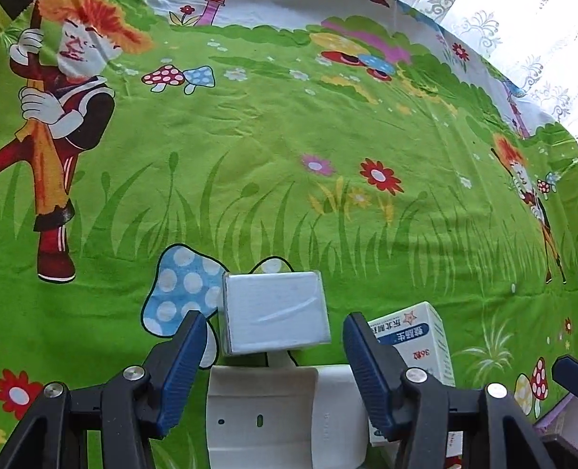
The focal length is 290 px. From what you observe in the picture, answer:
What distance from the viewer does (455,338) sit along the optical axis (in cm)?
19.3

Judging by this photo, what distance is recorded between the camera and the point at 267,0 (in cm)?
30.7

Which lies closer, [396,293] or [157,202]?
[157,202]

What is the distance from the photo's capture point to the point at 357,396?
130 mm

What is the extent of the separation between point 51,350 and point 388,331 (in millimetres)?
179

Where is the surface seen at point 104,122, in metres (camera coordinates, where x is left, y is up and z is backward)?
(0.132, 0.083, -0.171)

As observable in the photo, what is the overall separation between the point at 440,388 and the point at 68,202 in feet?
0.672

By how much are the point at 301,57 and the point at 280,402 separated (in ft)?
1.020

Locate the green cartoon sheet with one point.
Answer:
(279, 158)

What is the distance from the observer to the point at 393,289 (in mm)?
190

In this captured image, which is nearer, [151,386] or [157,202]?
[151,386]

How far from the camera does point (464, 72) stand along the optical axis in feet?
1.345

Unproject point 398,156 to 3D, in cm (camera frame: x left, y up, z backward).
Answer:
(-10.1, 7.1, -25.0)

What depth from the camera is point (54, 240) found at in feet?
0.431

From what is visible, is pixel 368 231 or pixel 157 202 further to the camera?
pixel 368 231

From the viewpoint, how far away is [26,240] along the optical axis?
12.1 cm

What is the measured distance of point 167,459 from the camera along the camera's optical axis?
0.357 feet

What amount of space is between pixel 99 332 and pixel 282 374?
97 millimetres
